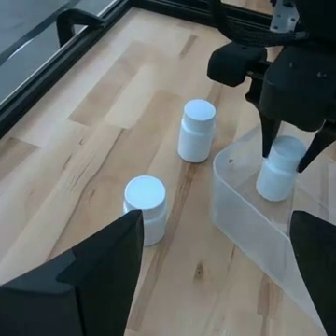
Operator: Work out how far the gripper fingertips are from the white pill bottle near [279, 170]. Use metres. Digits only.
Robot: 0.248
